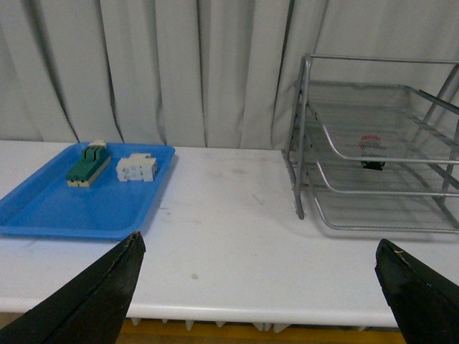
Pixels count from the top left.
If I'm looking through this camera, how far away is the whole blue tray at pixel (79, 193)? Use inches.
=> about 22.5 in
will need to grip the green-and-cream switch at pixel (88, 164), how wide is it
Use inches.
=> about 2.1 in
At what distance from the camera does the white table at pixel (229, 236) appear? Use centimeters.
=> about 47.8 cm
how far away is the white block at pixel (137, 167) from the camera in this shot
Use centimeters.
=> about 58.9 cm
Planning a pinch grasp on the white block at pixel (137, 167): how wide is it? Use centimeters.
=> about 8.3 cm
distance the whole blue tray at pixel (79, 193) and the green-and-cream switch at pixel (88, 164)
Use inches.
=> about 2.7 in
